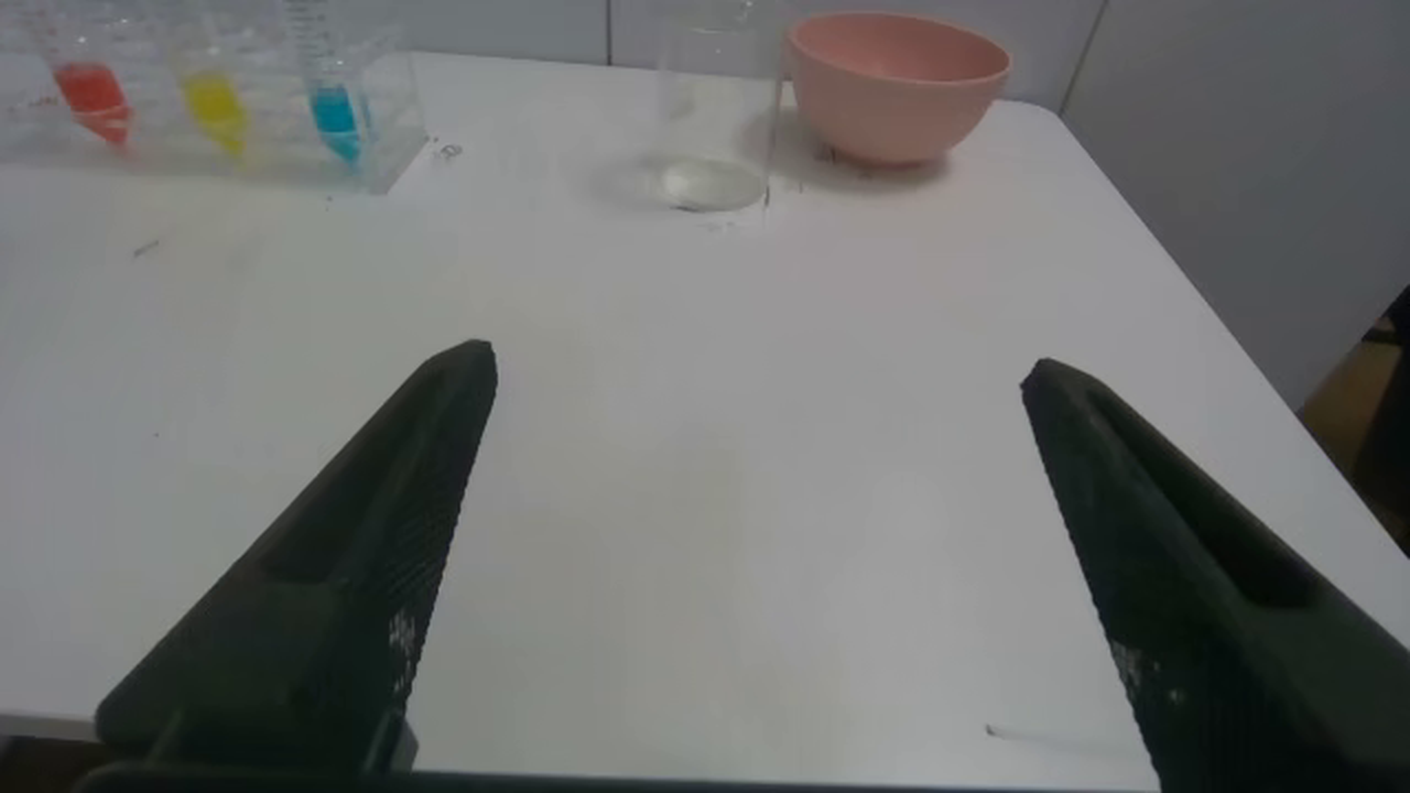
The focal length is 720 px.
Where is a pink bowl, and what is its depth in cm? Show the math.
Position in the image: (893, 87)
Endpoints: (796, 89), (1001, 89)
Size in the image = 1001 - 796 = 205 px
Actual size ≈ 12.7 cm
Distance from the camera = focal length × actual size / size in the image = 720 × 12.7 / 205 = 44.6 cm
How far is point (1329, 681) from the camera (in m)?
0.067
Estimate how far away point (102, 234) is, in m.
0.390
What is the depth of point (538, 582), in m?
0.246
